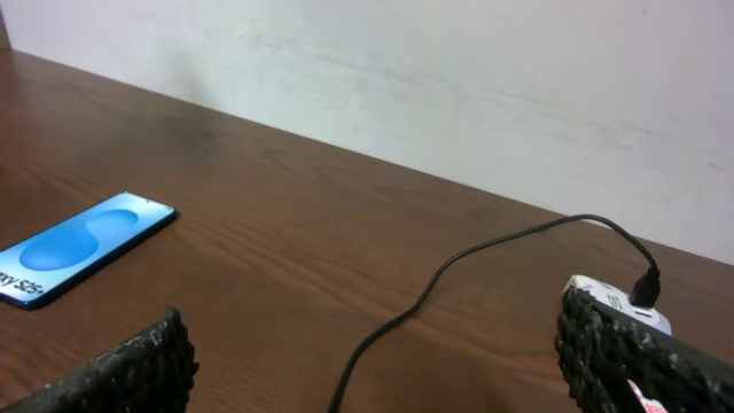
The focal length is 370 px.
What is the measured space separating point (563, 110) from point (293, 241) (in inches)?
16.40

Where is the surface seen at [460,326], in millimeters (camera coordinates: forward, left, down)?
(339, -89, 111)

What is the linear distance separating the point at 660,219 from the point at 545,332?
344 mm

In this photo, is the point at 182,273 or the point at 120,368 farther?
the point at 182,273

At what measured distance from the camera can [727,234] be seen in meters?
0.525

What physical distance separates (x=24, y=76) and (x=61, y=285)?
0.642 meters

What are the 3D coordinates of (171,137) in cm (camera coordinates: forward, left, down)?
(57.9, 30.1, -10.6)

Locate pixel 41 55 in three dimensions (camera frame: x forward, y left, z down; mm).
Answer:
(792, 691, -320)

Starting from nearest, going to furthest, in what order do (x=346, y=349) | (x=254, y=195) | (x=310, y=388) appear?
(x=310, y=388)
(x=346, y=349)
(x=254, y=195)

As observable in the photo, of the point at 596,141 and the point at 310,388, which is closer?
the point at 310,388

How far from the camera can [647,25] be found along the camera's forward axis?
0.458 m

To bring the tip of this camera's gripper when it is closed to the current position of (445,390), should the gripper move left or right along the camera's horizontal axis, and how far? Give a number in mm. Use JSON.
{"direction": "right", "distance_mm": 62}

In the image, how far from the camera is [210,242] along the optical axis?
38.0 centimetres

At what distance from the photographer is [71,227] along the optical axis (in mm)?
353

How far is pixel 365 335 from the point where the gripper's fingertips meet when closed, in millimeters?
230

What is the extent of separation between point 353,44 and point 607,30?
0.343 m

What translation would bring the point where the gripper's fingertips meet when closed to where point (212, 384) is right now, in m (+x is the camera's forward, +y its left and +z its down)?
(0.158, 0.103, 0.088)

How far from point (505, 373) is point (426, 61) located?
42.9 cm

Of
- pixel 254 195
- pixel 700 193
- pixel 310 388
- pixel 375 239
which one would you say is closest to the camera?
pixel 310 388

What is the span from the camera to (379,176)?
1.920ft

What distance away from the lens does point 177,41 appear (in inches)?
26.30

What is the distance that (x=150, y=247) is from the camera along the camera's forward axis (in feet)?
1.176

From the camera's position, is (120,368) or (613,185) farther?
(613,185)

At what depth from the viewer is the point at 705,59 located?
0.453 m

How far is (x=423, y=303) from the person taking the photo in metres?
0.357

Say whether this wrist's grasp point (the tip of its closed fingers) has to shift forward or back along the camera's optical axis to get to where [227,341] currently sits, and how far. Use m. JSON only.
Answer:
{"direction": "forward", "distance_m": 0.190}

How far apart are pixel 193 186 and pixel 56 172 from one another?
157 millimetres
